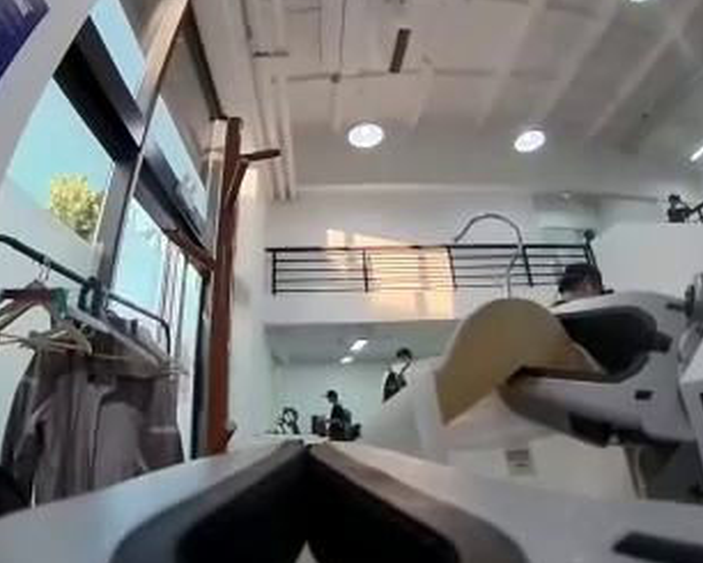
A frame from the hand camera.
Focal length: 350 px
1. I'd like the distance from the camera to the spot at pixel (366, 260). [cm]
The spot at pixel (366, 260) sits about 600.9 cm away.
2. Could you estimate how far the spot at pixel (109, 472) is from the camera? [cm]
Around 82.0 cm.
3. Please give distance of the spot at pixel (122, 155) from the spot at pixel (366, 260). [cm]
Best guess: 464.6 cm.
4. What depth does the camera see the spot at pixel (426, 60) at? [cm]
Estimated at 480.9 cm.
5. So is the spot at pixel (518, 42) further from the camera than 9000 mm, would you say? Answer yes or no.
No
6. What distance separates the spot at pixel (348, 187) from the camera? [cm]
About 611.6 cm from the camera.
